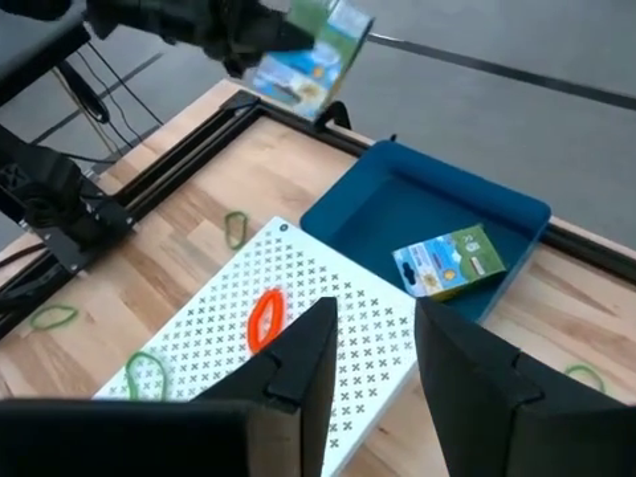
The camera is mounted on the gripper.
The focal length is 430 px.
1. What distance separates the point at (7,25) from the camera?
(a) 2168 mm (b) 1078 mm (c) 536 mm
b
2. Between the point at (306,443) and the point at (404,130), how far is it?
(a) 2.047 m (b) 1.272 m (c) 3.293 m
a
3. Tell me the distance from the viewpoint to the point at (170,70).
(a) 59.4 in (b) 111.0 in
b
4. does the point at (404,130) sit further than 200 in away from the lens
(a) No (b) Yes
a
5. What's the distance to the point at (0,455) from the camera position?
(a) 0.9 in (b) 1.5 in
b
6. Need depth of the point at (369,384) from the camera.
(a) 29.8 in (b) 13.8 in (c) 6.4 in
b
